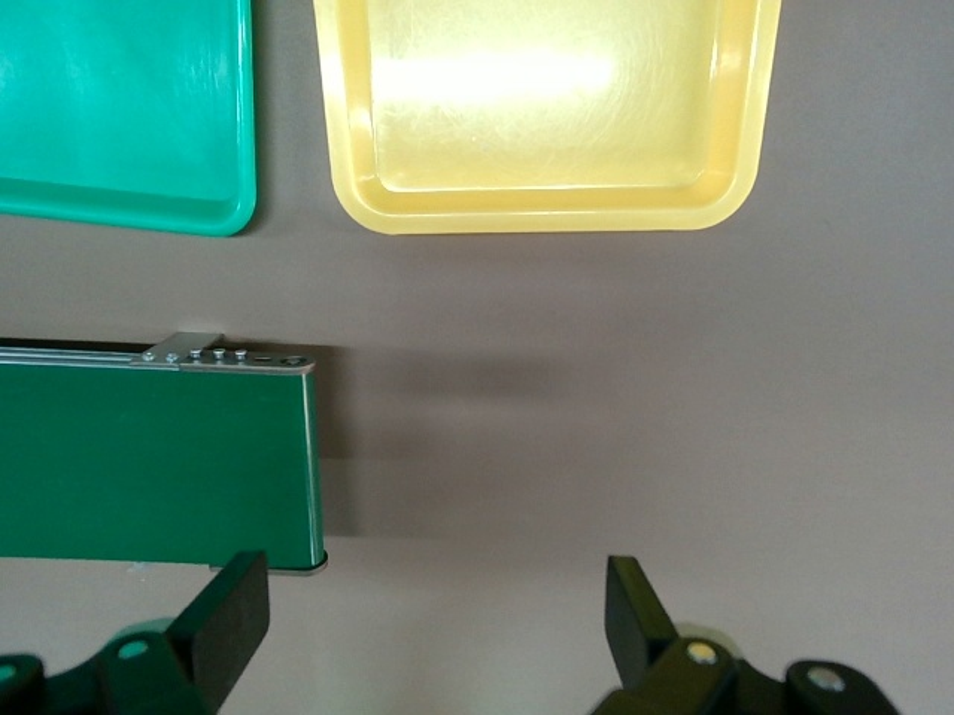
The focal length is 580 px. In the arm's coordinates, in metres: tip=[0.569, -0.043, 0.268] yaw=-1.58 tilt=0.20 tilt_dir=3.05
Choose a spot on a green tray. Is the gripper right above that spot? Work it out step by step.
Green tray: pixel (127, 110)
Going straight down, the gripper lands at: (467, 327)
Error right in the image: about -0.220 m
Error up in the image: about 0.149 m
Image right, in the arm's axes = (cos(yaw), sin(yaw)) = (cos(-1.58), sin(-1.58)) = (-0.009, -1.000)
Image up, in the arm's axes = (-sin(yaw), cos(yaw)) = (1.000, -0.009)
Move = error right * image right + error up * image up = -0.220 * (-0.009, -1.000) + 0.149 * (1.000, -0.009) = (0.151, 0.219) m
Goal = tip + move = (0.569, -0.043) + (0.151, 0.219) = (0.720, 0.176) m
Distance to move = sqrt(0.151^2 + 0.219^2) = 0.266 m
Lined up (within 0.02 m)? 0.266 >= 0.02, so no
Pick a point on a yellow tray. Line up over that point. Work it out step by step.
Yellow tray: pixel (482, 115)
Going straight down, the gripper lands at: (467, 327)
Error right in the image: about 0.012 m
Error up in the image: about 0.143 m
Image right, in the arm's axes = (cos(yaw), sin(yaw)) = (cos(-1.58), sin(-1.58)) = (-0.009, -1.000)
Image up, in the arm's axes = (-sin(yaw), cos(yaw)) = (1.000, -0.009)
Move = error right * image right + error up * image up = 0.012 * (-0.009, -1.000) + 0.143 * (1.000, -0.009) = (0.143, -0.013) m
Goal = tip + move = (0.569, -0.043) + (0.143, -0.013) = (0.712, -0.056) m
Distance to move = sqrt(0.143^2 + (-0.013)^2) = 0.144 m
Lined up before moving (within 0.02 m)? 0.144 >= 0.02, so no
